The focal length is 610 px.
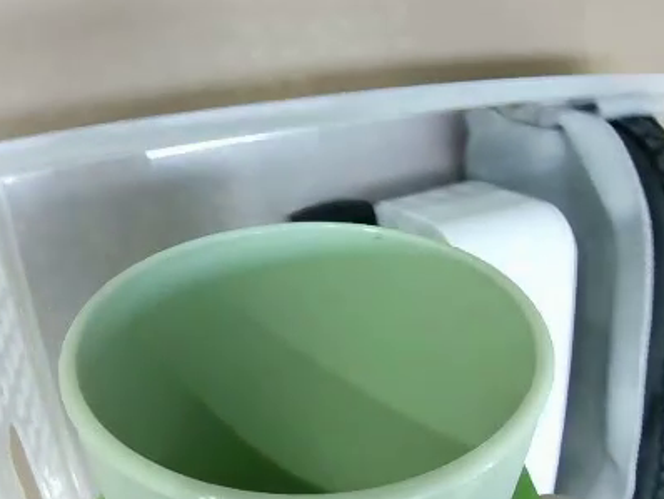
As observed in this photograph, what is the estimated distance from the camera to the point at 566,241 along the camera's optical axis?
0.197 m

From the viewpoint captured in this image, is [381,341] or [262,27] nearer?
[381,341]

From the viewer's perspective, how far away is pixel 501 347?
0.102 metres

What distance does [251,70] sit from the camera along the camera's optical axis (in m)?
0.213

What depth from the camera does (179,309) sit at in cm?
11.2

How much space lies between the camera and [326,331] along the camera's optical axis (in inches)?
4.93

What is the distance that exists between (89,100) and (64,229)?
4.6 cm

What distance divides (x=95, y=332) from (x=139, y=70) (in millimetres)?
133

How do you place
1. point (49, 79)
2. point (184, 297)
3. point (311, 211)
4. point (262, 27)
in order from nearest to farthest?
1. point (184, 297)
2. point (49, 79)
3. point (262, 27)
4. point (311, 211)

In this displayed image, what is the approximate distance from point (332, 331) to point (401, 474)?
36 mm

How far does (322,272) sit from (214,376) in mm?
31

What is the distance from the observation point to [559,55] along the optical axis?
0.266 meters

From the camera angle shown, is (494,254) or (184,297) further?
(494,254)

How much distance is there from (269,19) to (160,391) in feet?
0.494

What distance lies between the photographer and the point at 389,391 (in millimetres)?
125

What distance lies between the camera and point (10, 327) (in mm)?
185

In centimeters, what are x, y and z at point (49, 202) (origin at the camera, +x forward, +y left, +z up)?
(19.5, 9.8, 1.7)

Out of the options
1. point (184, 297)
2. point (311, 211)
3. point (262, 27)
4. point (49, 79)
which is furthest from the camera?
point (311, 211)

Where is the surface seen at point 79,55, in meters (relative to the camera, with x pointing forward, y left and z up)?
(0.187, 0.085, 0.067)

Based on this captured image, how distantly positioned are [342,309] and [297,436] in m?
0.033

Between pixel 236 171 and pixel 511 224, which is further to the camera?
pixel 236 171

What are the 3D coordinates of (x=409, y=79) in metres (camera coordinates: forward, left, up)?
(0.239, -0.032, 0.069)

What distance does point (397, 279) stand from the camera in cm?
11.9
